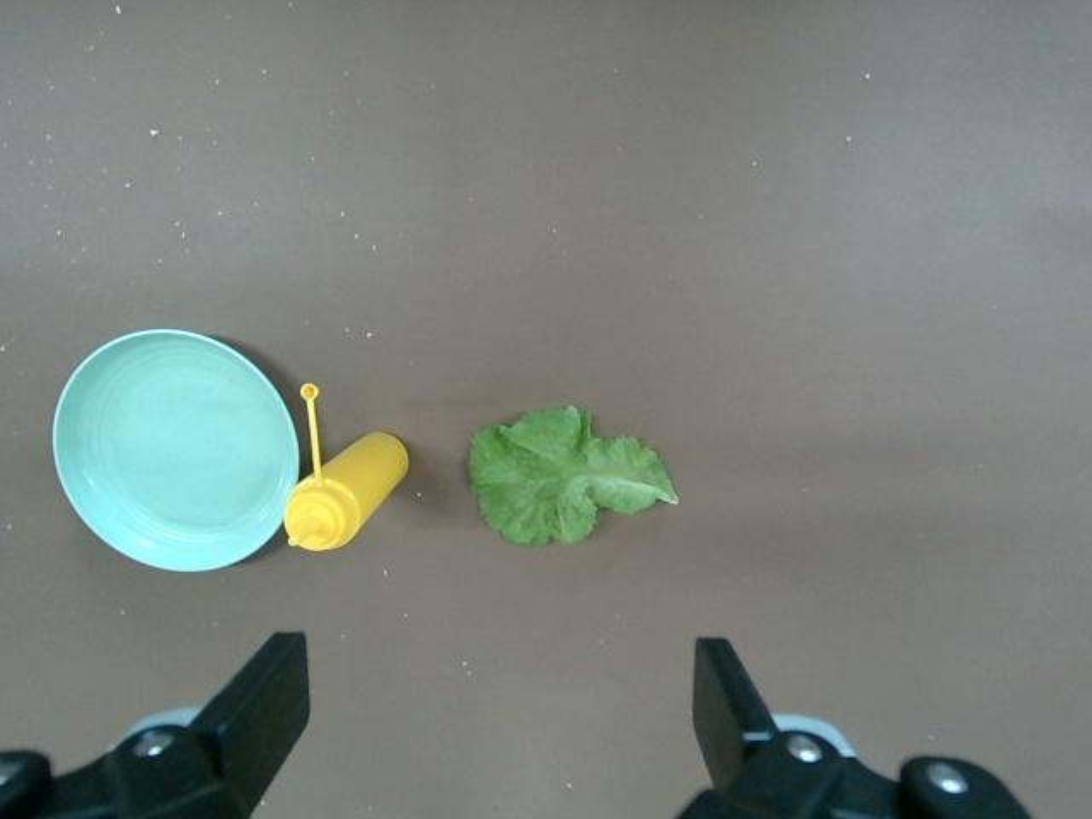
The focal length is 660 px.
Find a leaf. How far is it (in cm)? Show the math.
Pixel: (543, 476)
Edges: (480, 506), (638, 442)
Apparent size = sqrt((638 - 480)^2 + (506 - 442)^2) = 170 px
Physical size ≈ 14.0 cm
Distance from the camera = focal length * physical size / apparent size = 660 * 14.0 / 170 = 54.4 cm
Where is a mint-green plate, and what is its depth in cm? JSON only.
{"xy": [176, 447], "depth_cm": 54.2}
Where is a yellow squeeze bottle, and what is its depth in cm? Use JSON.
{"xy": [331, 502], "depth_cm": 39.7}
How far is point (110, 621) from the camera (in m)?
0.577
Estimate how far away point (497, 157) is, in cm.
50.3
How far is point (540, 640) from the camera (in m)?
0.571
